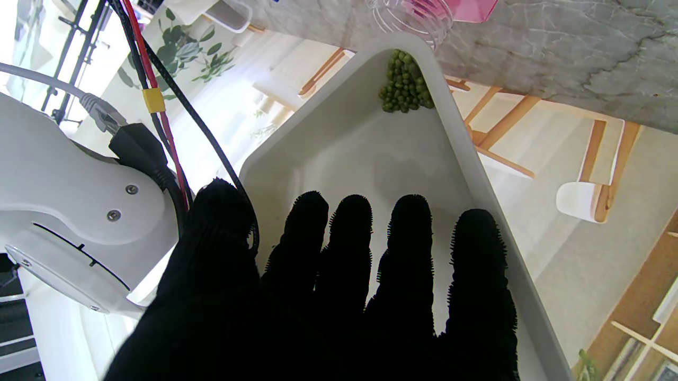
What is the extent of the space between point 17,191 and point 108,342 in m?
0.603

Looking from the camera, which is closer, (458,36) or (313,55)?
(458,36)

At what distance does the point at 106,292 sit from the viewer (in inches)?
7.30

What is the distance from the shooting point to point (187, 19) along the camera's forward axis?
3.058 feet

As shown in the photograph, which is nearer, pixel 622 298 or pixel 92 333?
pixel 622 298

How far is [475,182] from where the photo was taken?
13.6 cm

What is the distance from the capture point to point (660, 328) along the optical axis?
258 millimetres

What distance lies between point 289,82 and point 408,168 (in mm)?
577

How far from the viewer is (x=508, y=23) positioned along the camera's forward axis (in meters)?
0.309

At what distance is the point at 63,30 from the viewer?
3.355 ft

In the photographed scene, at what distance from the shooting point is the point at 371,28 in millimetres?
498

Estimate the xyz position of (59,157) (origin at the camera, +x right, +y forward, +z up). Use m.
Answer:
(-0.166, 0.174, 0.023)

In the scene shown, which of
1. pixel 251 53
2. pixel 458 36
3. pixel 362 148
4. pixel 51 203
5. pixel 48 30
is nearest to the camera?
pixel 51 203

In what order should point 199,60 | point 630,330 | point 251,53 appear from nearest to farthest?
point 630,330, point 251,53, point 199,60

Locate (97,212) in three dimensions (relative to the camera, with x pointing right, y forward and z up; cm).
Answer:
(-14.5, 17.8, -1.1)

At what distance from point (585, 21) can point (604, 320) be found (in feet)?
0.927

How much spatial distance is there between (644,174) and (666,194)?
2.9 centimetres

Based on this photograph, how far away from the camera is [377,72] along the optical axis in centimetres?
19.5

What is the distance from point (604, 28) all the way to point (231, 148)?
0.663 m

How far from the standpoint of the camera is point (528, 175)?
37.2cm

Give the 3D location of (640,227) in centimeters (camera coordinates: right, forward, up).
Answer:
(32.7, 30.1, -3.5)

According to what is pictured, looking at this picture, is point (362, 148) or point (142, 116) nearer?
point (362, 148)

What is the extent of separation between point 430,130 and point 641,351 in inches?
11.59
